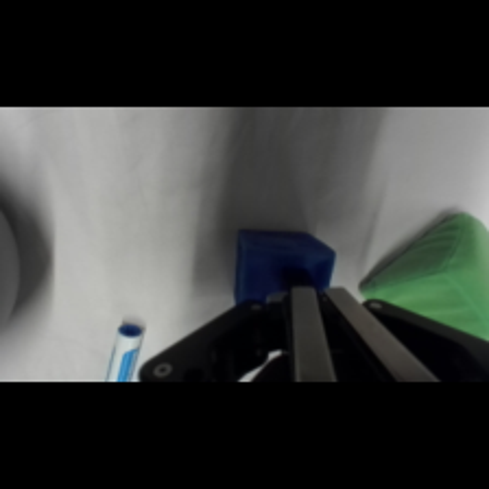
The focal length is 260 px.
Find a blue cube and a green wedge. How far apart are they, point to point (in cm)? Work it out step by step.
Blue cube: pixel (273, 260), depth ≈ 15.4 cm
Green wedge: pixel (437, 273), depth ≈ 18.1 cm
Gap across the image ≈ 11.6 cm
Depth gap = 18.1 - 15.4 = 2.7 cm
Total distance = √(gap across the image² + depth gap²) = √(11.6² + 2.7²) = 11.9 cm
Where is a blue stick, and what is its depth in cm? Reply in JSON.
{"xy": [127, 348], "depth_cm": 20.1}
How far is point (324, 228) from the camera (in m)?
0.206
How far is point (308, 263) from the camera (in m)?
0.154
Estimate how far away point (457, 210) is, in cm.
21.0
